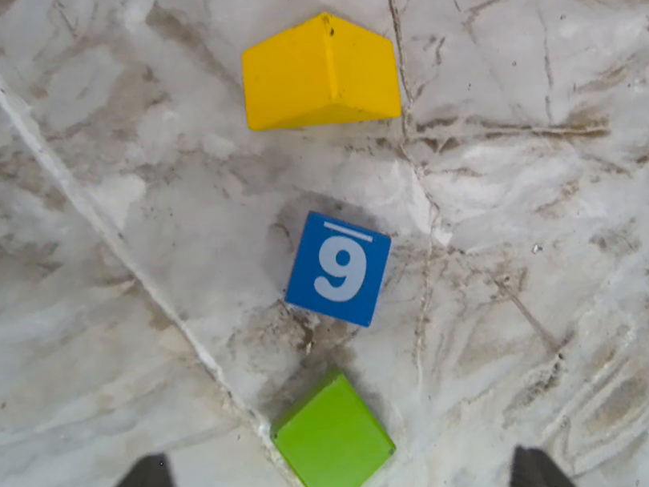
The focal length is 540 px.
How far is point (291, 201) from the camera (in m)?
0.199
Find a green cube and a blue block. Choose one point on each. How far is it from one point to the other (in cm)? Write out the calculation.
Green cube: pixel (332, 440), depth ≈ 17.4 cm
Blue block: pixel (342, 253), depth ≈ 18.3 cm
Gap across the image ≈ 5.5 cm
Depth gap = 18.3 − 17.4 = 0.9 cm
Total distance = √(gap across the image² + depth gap²) = √(5.5² + 0.9²) = 5.6 cm
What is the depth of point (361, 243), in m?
0.184
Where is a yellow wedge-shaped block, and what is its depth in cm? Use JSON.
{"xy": [320, 77], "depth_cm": 17.9}
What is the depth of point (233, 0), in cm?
20.6
